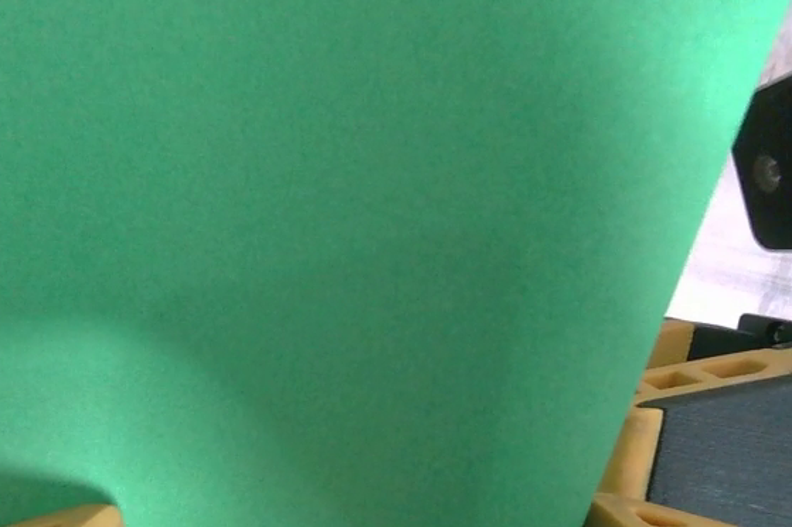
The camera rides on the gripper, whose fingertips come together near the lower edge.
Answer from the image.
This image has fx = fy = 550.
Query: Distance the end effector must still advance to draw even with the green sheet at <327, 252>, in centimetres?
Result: 0.5
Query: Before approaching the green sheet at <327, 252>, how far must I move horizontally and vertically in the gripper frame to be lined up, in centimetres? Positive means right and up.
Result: -0.2, 4.6
